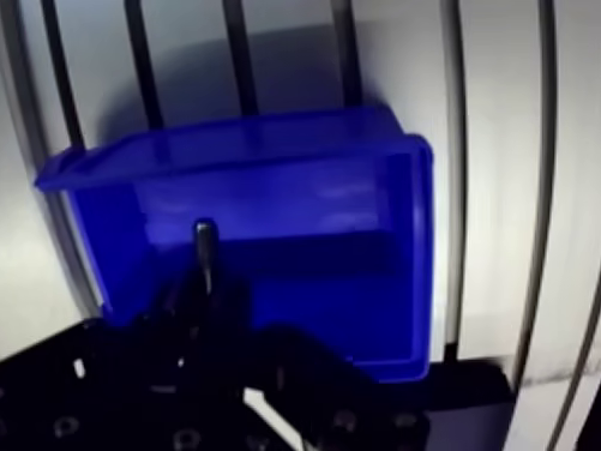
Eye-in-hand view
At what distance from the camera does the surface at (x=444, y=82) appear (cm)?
20.2 cm
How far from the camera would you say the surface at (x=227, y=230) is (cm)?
24.4 cm
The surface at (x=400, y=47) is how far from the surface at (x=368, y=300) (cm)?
12.0 cm
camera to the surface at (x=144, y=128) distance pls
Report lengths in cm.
22.5 cm
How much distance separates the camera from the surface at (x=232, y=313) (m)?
0.142 m
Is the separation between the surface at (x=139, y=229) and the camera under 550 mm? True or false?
True
